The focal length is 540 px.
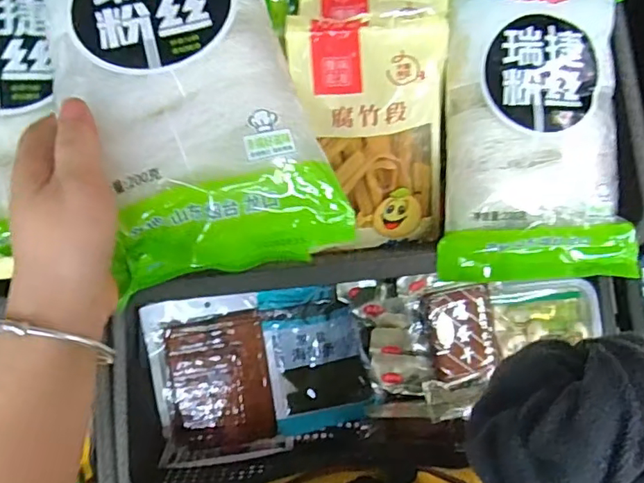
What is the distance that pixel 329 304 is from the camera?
0.689 metres

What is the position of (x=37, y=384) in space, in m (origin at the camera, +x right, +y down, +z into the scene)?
(-0.134, 0.067, 0.260)

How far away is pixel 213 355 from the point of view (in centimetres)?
68.2

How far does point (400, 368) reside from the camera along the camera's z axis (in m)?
0.618

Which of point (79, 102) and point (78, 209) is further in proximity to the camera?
point (79, 102)

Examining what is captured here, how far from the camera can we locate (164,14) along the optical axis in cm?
31.9

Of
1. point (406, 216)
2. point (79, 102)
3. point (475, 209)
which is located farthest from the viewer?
point (406, 216)

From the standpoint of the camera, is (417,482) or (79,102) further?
(417,482)

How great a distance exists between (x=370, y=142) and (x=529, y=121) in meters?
0.125

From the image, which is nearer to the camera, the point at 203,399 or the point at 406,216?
the point at 406,216

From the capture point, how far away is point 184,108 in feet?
0.995

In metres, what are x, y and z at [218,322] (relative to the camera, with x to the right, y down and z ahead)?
(-0.130, 0.101, 0.689)

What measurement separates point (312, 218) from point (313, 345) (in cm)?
41.4

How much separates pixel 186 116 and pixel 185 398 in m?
0.479

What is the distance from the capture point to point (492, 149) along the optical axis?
0.416 meters

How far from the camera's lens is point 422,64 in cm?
40.1

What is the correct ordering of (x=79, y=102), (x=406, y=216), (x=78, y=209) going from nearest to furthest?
(x=78, y=209), (x=79, y=102), (x=406, y=216)

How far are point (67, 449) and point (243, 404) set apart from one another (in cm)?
43.4

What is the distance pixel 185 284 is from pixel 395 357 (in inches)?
11.17

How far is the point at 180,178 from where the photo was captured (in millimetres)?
295

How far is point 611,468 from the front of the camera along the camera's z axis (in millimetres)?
234

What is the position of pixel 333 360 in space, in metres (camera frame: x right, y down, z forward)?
(0.015, 0.152, 0.697)

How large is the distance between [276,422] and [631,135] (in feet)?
1.690
